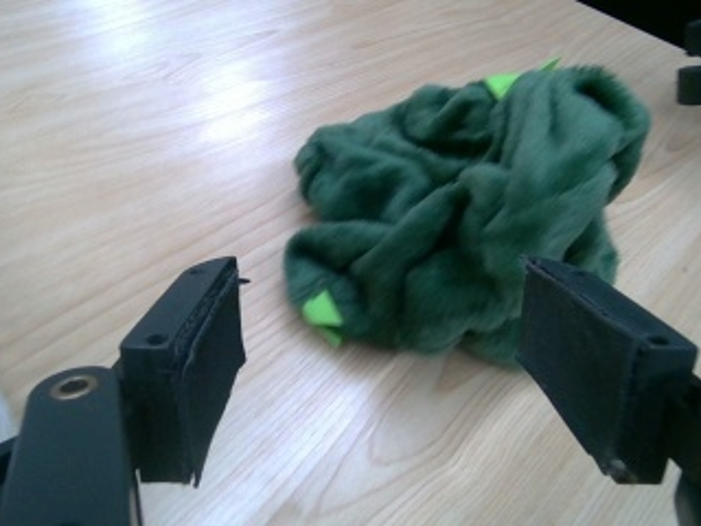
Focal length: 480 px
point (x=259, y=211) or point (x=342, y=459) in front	Point (x=342, y=459)
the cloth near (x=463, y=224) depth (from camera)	7 inches
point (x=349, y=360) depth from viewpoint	8 inches
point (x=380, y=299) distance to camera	8 inches
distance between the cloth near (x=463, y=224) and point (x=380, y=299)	2 inches
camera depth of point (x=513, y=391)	8 inches
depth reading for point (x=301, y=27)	15 inches
